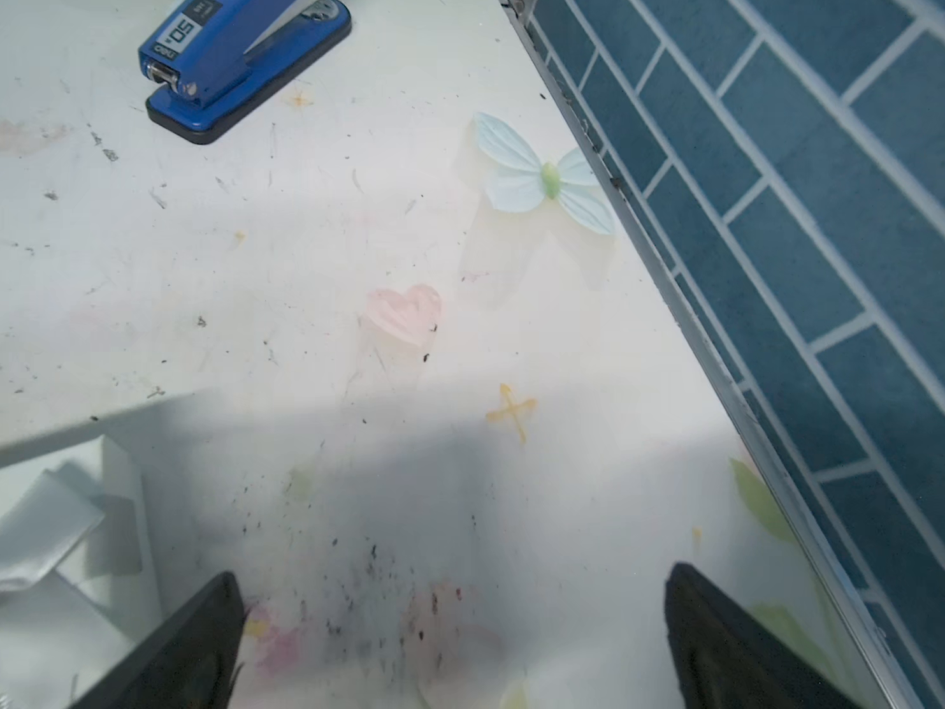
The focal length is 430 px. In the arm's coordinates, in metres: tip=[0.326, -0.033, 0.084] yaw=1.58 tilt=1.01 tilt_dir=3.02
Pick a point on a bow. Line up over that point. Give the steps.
Bow: pixel (14, 617)
Where the gripper would land: (402, 597)
Gap right in the picture ≈ -0.096 m
Gap up in the picture ≈ -0.007 m
Picture right, in the arm's axes = (cos(yaw), sin(yaw)) = (cos(1.58), sin(1.58)) = (-0.009, 1.000)
Picture up, in the arm's axes = (-sin(yaw), cos(yaw)) = (-1.000, -0.009)
Move = gap right * picture right + gap up * picture up = -0.096 * (-0.009, 1.000) + (-0.007) * (-1.000, -0.009) = (0.008, -0.096) m
Target = tip + move = (0.326, -0.033) + (0.008, -0.096) = (0.334, -0.129) m
Distance to move = sqrt(0.008^2 + (-0.096)^2) = 0.096 m
Already lined up (within 0.02 m)? 0.096 >= 0.02, so no
